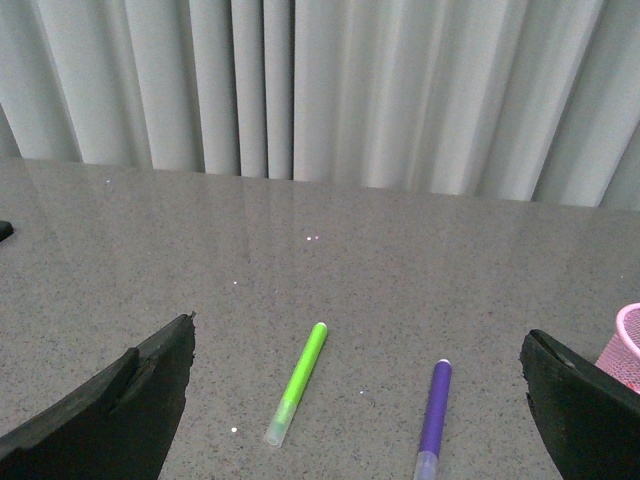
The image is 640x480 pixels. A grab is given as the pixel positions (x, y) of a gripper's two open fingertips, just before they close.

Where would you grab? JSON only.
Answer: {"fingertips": [[284, 369], [321, 379]]}

